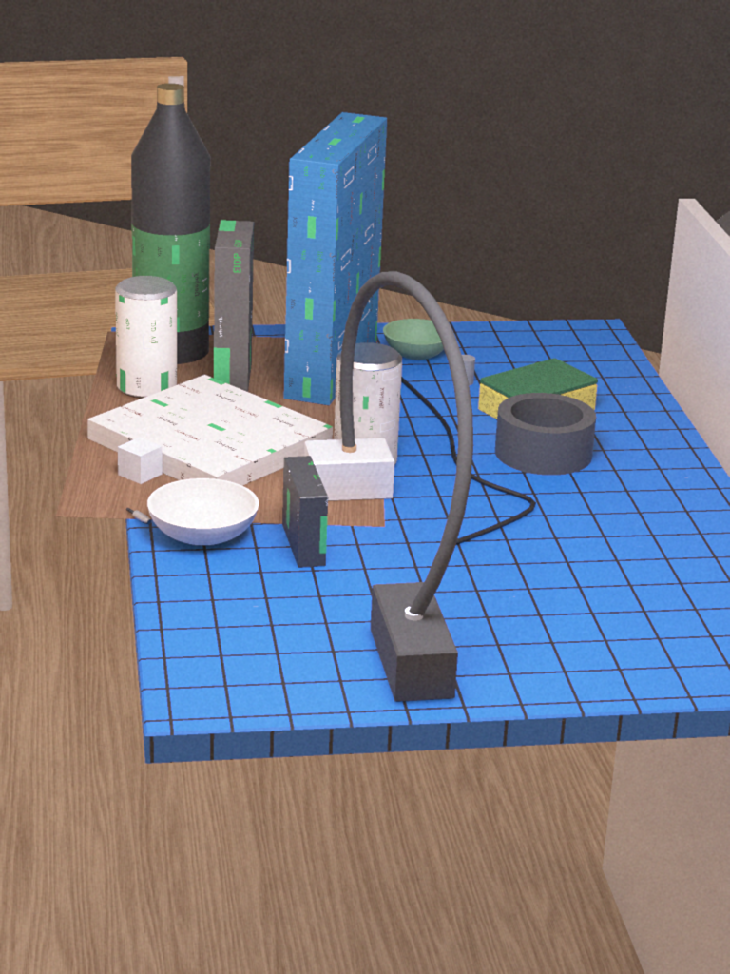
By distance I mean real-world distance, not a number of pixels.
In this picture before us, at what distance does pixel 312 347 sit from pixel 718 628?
603mm

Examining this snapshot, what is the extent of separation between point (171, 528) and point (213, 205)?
10.925 ft

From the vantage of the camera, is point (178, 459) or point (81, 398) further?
point (81, 398)

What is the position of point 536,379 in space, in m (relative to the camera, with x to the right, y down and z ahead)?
(0.188, -0.117, 2.199)

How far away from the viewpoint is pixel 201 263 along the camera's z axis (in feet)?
7.412

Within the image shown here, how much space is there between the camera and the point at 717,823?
2353mm

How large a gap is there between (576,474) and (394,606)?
0.426 meters

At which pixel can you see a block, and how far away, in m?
[140, 460], 2.004 m

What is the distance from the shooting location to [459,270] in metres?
4.827

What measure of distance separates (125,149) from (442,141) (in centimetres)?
131.3

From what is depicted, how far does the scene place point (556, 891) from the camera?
282.4cm

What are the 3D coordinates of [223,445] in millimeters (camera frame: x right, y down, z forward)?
(-144, -42, 2048)

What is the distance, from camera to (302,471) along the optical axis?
6.191 feet

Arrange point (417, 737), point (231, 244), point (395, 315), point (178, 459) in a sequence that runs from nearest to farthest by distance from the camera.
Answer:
point (417, 737) → point (178, 459) → point (231, 244) → point (395, 315)

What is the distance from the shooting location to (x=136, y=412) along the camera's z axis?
2.113m

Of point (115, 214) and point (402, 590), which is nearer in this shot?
point (402, 590)

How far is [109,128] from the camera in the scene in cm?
355.0

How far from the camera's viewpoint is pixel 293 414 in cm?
212.5
